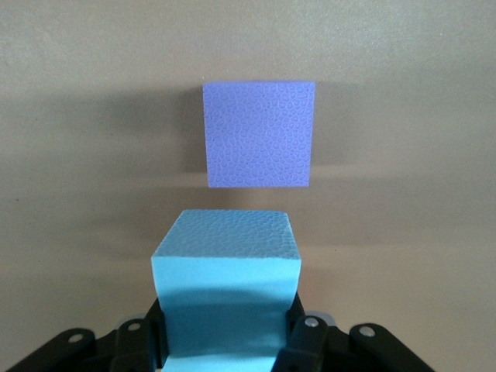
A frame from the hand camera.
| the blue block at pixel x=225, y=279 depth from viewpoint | 0.12 meters |
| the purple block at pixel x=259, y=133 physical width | 0.06 meters |
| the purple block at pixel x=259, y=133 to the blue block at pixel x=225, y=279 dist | 0.08 meters |
